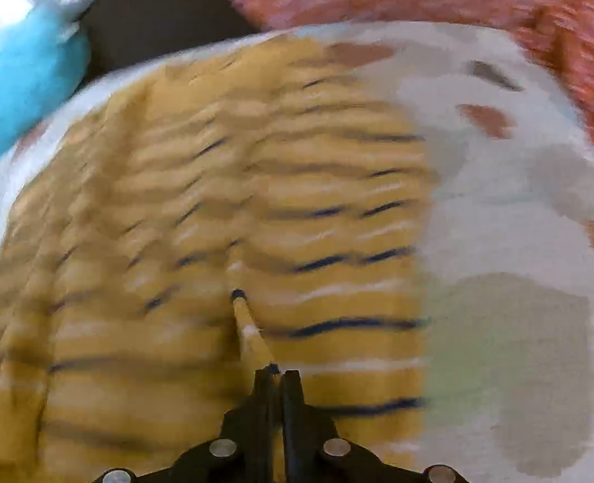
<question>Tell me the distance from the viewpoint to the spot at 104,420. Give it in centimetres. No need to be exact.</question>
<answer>14 centimetres</answer>
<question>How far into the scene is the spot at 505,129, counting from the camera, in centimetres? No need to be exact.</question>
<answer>27 centimetres</answer>
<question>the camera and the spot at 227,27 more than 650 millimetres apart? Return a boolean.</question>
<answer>False</answer>
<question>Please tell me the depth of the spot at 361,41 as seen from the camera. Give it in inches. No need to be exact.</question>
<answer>15 inches</answer>
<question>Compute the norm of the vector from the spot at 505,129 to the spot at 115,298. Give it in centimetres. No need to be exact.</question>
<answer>35 centimetres</answer>
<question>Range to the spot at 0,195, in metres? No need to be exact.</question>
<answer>0.37 metres</answer>
